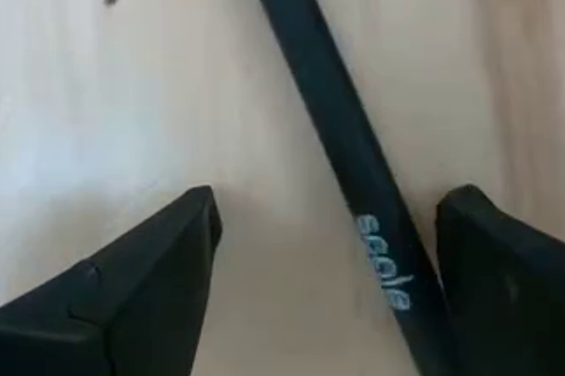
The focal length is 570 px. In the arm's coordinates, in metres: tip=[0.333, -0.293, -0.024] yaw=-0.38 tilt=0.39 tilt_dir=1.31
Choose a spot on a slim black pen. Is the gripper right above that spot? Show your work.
Slim black pen: pixel (320, 114)
Where the gripper would land: (325, 217)
Error right in the image ≈ -0.002 m
Error up in the image ≈ 0.019 m
Image right, in the arm's axes = (cos(yaw), sin(yaw)) = (cos(-0.38), sin(-0.38)) = (0.929, -0.371)
Image up, in the arm's axes = (-sin(yaw), cos(yaw)) = (0.371, 0.929)
Move = error right × image right + error up × image up = -0.002 × (0.929, -0.371) + 0.019 × (0.371, 0.929) = (0.005, 0.018) m
Target = tip + move = (0.333, -0.293) + (0.005, 0.018) = (0.338, -0.275) m
Distance to move = √(0.005² + 0.018²) = 0.019 m
Lined up (within 0.02 m)? 0.019 < 0.02, so yes
